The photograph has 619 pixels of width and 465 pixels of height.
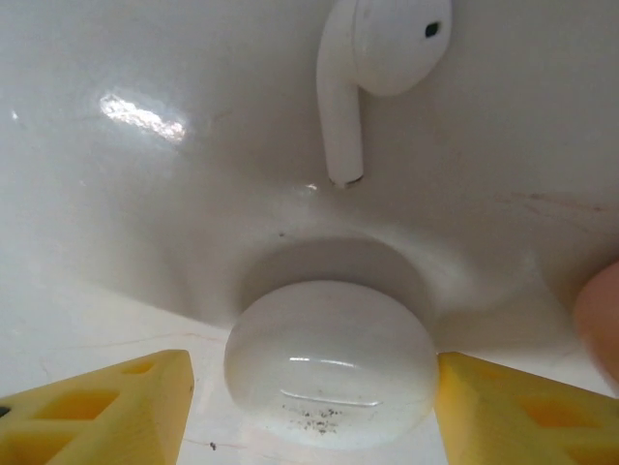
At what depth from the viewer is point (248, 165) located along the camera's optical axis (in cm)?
7.2

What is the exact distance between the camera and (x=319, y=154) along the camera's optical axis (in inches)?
2.73

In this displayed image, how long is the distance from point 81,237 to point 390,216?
0.233ft

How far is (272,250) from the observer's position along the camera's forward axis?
8.4 cm

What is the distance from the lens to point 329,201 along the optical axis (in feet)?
0.246

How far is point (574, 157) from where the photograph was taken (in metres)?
0.064

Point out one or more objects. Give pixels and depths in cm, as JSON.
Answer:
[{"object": "pink case", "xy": [602, 325], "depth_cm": 7.1}, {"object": "white disc", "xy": [329, 363], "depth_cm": 7.7}]

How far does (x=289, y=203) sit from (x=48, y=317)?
8.5 cm

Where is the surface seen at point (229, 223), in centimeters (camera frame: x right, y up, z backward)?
(-1.7, 0.2, -8.1)

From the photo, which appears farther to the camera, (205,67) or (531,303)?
(531,303)

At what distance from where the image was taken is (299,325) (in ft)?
0.258

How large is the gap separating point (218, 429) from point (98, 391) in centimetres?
8.1

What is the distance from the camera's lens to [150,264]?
91mm

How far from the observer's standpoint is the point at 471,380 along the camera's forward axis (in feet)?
0.245

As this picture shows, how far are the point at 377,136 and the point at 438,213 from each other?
2.0 cm

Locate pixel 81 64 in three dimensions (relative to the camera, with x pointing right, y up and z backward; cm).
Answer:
(-3.9, 2.9, -6.4)
